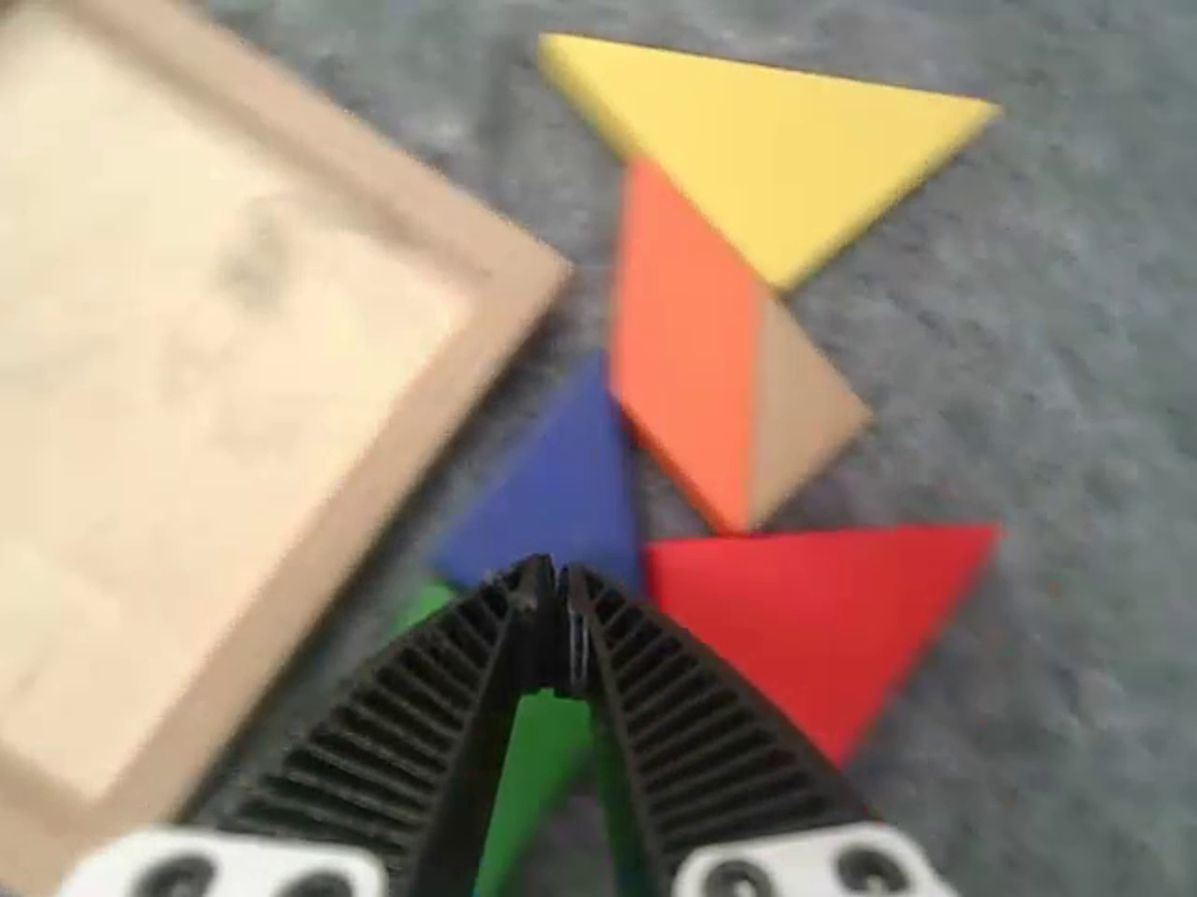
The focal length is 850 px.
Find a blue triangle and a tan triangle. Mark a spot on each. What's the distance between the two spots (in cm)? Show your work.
Blue triangle: pixel (558, 503), depth ≈ 14.8 cm
Tan triangle: pixel (808, 410), depth ≈ 16.2 cm
Gap in the image plane ≈ 5.0 cm
Depth gap = 16.2 − 14.8 = 1.4 cm
Straight-line distance = √(gap in the image plane² + depth gap²) = √(5.0² + 1.4²) = 5.2 cm
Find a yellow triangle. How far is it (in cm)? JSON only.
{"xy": [792, 159], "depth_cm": 17.1}
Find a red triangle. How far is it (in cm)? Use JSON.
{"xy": [820, 617], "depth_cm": 15.2}
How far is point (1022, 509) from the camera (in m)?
0.17
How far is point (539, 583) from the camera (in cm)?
12.1
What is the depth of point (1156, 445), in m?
0.18
